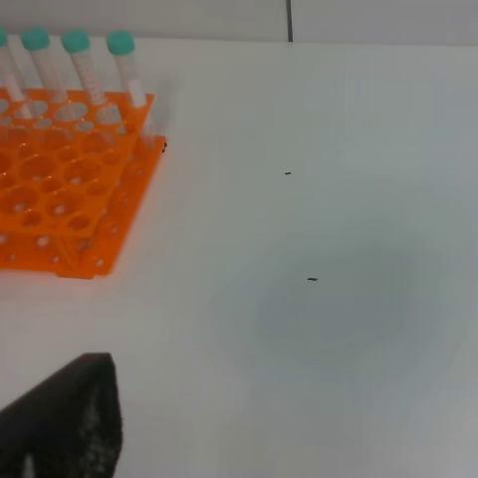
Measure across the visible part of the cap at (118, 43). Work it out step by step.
Real span ≈ 2.0 cm
Edges: (107, 43), (133, 43)
Span in the image = 133 − 107 = 26 px
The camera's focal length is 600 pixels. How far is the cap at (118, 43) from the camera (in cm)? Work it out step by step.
Distance = focal length × real span ÷ span in the image = 600 × 2.0 ÷ 26 = 46.2 cm
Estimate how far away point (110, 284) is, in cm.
46.8
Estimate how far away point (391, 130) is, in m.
0.57
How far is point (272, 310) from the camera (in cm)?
44.5
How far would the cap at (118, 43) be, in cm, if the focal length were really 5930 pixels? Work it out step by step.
Distance = focal length × real span ÷ span in the image = 5930 × 2.0 ÷ 26 = 456.2 cm
